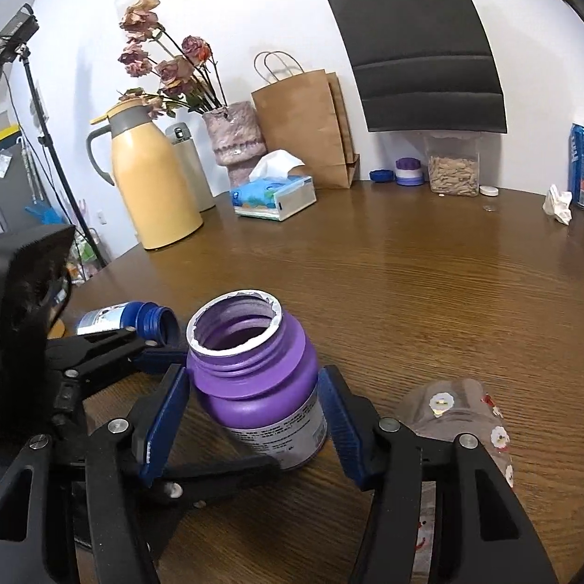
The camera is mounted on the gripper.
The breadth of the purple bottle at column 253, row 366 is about 5.4 cm.
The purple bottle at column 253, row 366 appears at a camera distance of 10.5 cm.
